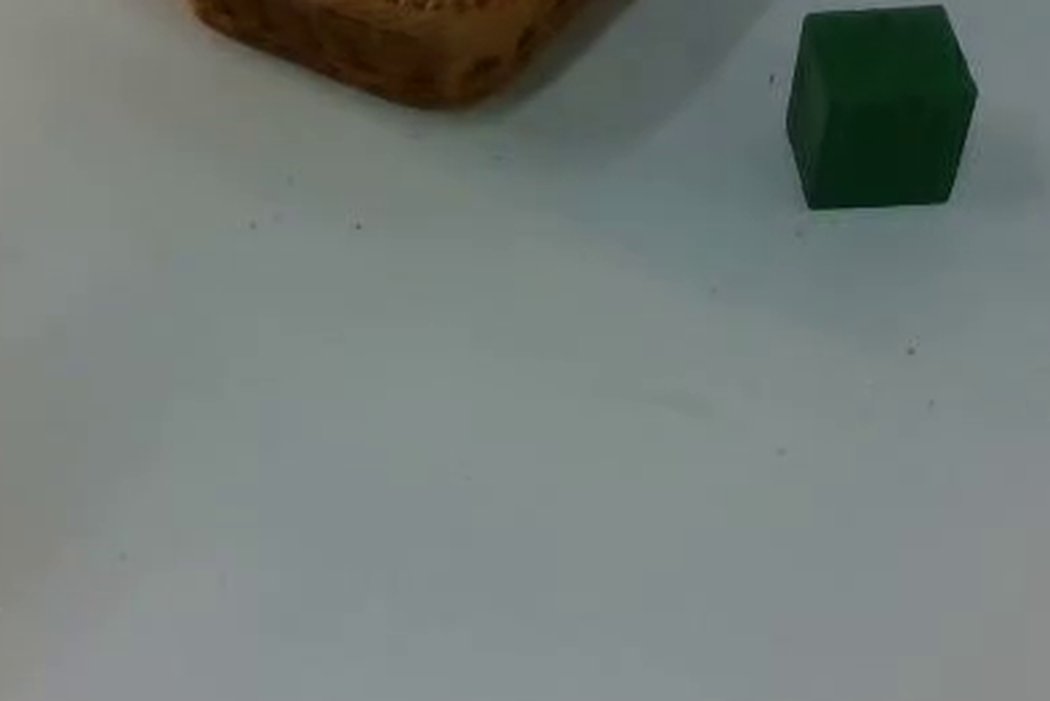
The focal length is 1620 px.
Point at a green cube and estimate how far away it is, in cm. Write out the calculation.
Location: (883, 97)
Opposite edges: (877, 12), (888, 203)
Size in the image = √((888 - 877)² + (203 - 12)²) = 191 px
True size ≈ 6.6 cm
Distance from the camera = focal length × true size / size in the image = 1620 × 6.6 / 191 = 56.0 cm
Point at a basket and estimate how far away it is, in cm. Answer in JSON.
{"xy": [438, 35], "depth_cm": 56.2}
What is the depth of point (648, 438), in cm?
51.0
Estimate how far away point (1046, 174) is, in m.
0.584
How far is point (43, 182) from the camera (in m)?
0.604
